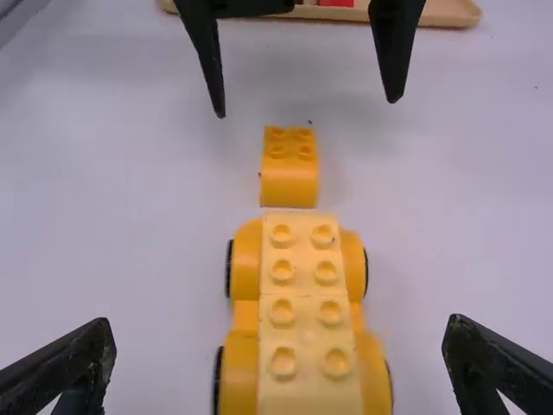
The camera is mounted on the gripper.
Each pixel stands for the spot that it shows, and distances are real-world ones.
[INFO] measured distance the spot at (387, 130) to the spot at (52, 83): 26 cm
[INFO] measured distance the spot at (289, 168) to the spot at (199, 154): 7 cm
[INFO] measured distance the spot at (460, 340) to the spot at (219, 229): 13 cm
